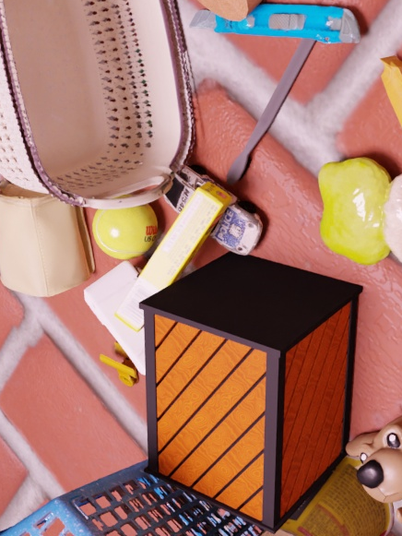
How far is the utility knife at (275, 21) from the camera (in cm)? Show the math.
Edges: (194, 16), (359, 26)
Actual span across the line of sight ≈ 13.9 cm
Span in the image = sqrt((359 - 194)^2 + (26 - 16)^2) = 165 px
Focal length ≈ 850 px
Distance = focal length * actual span / span in the image = 850 * 13.9 / 165 = 71.6 cm
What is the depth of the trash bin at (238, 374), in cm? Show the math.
Edges: (261, 258), (261, 526)
Actual span across the line of sight ≈ 24.0 cm
Span in the image = 526 - 258 = 268 px
Distance = focal length * actual span / span in the image = 850 * 24.0 / 268 = 76.1 cm
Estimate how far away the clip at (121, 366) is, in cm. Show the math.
Edges: (101, 353), (130, 386)
Actual span across the line of sight ≈ 4.9 cm
Span in the image = sqrt((130 - 101)^2 + (386 - 353)^2) = 44 px
Distance = focal length * actual span / span in the image = 850 * 4.9 / 44 = 94.7 cm
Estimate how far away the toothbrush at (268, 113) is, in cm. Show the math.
Edges: (310, 39), (229, 185)
Actual span across the line of sight ≈ 14.6 cm
Span in the image = sqrt((310 - 229)^2 + (185 - 39)^2) = 167 px
Distance = focal length * actual span / span in the image = 850 * 14.6 / 167 = 74.3 cm
